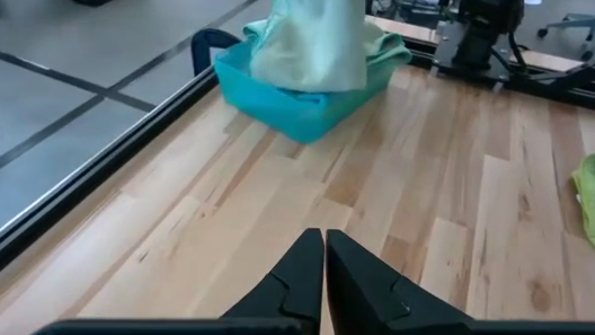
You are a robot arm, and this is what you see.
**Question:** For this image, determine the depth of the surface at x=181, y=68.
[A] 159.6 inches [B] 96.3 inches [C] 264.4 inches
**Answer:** [B]

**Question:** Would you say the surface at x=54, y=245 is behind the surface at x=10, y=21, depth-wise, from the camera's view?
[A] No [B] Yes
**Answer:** [A]

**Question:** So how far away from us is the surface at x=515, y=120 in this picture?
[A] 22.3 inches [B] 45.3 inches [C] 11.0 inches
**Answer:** [A]

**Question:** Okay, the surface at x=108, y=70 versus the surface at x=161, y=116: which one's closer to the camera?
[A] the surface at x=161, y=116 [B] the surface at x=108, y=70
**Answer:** [A]

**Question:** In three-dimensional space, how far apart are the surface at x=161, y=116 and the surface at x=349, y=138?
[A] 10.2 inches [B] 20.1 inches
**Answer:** [A]

